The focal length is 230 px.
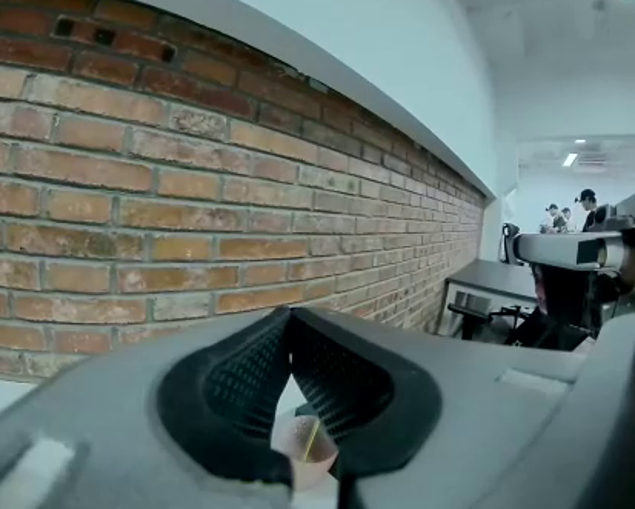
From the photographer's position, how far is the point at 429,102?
0.650 meters

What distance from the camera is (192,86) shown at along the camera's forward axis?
0.304 m

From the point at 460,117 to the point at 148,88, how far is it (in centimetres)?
124.5

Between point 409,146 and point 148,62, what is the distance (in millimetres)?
928

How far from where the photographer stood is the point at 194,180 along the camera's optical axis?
14.16 inches

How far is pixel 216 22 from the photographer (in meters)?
0.238

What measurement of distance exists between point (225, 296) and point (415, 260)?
90.4 centimetres

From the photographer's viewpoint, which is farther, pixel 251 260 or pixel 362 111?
pixel 362 111

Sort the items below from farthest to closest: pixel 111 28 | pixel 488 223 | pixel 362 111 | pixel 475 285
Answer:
pixel 488 223, pixel 475 285, pixel 362 111, pixel 111 28

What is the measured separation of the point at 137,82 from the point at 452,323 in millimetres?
2088

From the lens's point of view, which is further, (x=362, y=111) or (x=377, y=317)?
(x=377, y=317)

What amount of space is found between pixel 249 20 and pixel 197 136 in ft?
0.733

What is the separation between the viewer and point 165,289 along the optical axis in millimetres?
371

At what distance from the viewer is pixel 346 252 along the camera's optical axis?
702 millimetres

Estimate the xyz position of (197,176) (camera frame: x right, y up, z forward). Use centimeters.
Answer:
(-21.4, 13.4, 36.1)

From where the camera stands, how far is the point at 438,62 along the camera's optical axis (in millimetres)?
689

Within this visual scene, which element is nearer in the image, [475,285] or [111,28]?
[111,28]

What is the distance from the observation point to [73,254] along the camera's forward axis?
251mm

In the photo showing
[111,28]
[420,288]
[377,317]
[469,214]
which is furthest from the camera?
[469,214]

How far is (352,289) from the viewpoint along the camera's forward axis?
0.764 meters

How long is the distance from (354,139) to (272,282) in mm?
462

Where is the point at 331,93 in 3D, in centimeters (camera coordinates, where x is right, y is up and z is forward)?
(4.9, 42.6, 52.5)

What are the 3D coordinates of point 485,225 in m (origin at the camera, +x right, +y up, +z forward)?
(1.894, 0.244, 2.388)
